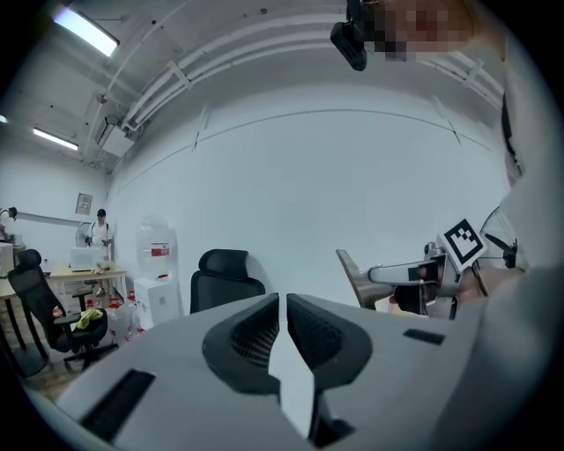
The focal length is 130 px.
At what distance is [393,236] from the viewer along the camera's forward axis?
60.2 cm

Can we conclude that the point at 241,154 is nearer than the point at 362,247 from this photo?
No

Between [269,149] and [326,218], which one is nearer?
[326,218]

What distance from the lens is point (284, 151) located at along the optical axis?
817mm

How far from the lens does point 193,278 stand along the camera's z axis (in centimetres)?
77.7

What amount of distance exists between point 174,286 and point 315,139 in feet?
5.286

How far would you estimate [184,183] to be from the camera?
1050 mm

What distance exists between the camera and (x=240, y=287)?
686 millimetres

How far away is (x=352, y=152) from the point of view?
70.2 centimetres

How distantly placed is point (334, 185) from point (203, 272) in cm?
97.5

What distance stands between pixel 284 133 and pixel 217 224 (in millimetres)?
803

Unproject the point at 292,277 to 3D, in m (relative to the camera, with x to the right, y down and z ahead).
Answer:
(0.059, 0.298, 0.726)

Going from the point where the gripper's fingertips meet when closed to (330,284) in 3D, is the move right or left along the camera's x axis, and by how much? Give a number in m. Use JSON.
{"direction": "right", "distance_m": 0.260}

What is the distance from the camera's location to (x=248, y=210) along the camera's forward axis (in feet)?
2.756

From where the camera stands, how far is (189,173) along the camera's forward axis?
1.048 meters

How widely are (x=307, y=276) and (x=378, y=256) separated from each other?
401mm

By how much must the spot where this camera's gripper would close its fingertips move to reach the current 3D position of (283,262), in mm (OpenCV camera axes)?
(1, 156, 639)

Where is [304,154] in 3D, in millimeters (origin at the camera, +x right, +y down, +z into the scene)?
(144, -452, 779)

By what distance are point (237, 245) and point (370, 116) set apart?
130.2cm

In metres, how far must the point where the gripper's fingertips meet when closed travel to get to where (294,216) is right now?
0.660

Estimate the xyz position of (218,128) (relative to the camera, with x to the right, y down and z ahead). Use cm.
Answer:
(-58.4, -91.3, 101.1)

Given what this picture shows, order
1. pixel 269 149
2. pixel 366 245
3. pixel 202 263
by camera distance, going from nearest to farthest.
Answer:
pixel 366 245 → pixel 202 263 → pixel 269 149

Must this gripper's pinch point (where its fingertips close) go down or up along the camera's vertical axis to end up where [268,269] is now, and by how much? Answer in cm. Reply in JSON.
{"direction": "down", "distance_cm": 20.6}

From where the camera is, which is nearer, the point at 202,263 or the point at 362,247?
the point at 362,247

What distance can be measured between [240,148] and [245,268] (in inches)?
34.03

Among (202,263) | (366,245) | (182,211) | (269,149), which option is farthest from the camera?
(182,211)

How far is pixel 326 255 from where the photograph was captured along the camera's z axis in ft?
2.265
